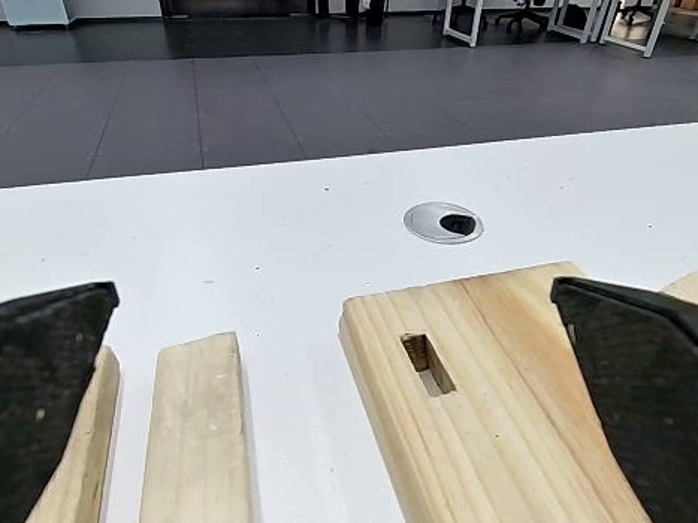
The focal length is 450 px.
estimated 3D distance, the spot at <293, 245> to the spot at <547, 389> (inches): 8.3
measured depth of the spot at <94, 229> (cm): 36.4
